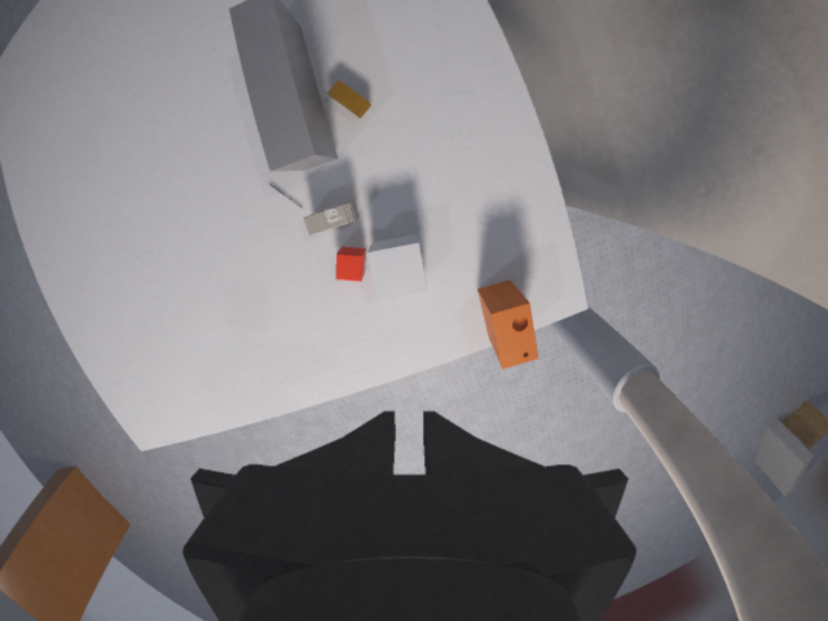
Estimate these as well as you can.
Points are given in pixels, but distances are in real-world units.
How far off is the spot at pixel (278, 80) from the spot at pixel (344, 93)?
9.0 centimetres
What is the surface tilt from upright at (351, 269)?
90°
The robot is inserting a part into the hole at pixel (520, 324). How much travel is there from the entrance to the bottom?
0.7 centimetres
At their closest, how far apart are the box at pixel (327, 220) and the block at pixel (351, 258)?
2.6 centimetres
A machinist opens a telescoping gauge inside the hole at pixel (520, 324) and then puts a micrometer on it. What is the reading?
1.7 centimetres
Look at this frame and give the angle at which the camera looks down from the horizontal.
68°
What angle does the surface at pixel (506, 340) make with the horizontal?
0°
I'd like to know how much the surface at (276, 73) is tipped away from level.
0°
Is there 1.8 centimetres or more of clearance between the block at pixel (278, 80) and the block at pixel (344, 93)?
No
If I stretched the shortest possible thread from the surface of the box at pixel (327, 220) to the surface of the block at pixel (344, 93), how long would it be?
9.0 centimetres
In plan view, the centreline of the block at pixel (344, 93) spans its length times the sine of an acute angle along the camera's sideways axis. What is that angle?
47°
